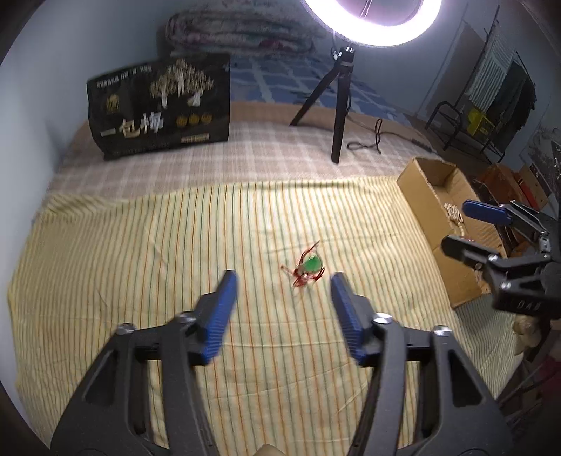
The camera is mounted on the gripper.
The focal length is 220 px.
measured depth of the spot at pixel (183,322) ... 2.6 inches
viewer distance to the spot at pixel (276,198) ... 11.0 inches
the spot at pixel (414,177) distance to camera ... 11.9 inches
